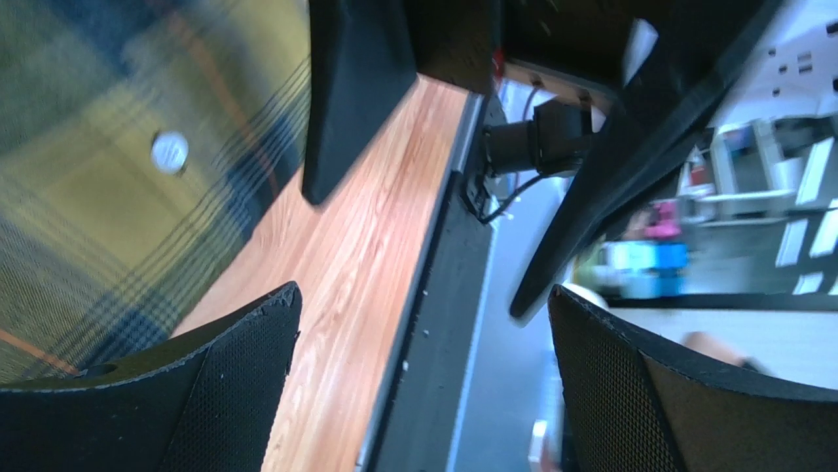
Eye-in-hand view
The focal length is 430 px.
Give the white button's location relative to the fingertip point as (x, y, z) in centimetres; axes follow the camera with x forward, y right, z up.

[1.4, -9.8, 5.4]

